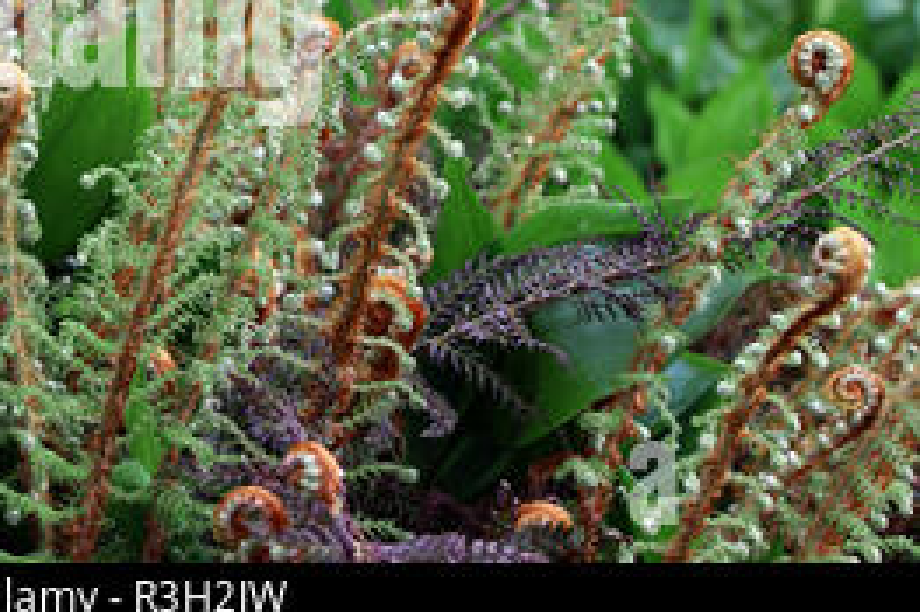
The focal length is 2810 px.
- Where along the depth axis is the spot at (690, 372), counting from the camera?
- That's 1.44 metres.
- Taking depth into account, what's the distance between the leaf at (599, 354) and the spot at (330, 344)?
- It's about 0.15 metres.
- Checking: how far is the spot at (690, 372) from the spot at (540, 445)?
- Approximately 0.09 metres.
